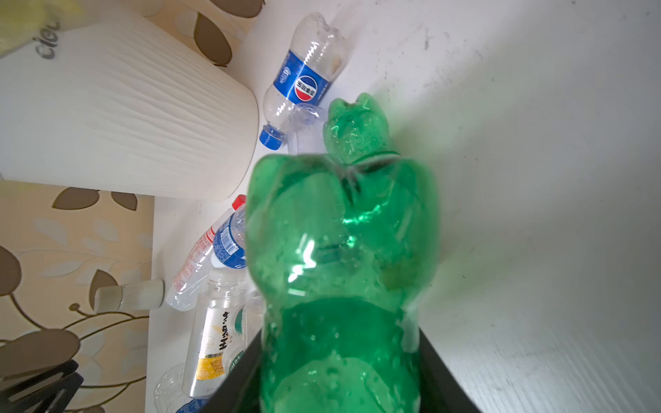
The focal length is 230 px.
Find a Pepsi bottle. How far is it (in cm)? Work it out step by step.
Location: (313, 63)
Endpoints: (278, 73), (323, 94)
Size in the image = √((323 - 278)² + (94 - 73)²) = 50 px
Actual size ≈ 5.6 cm
Depth = focal length × actual size / size in the image = 230 × 5.6 / 50 = 25.8 cm
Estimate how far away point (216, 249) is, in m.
0.293
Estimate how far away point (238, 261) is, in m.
0.293
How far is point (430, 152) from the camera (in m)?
0.203
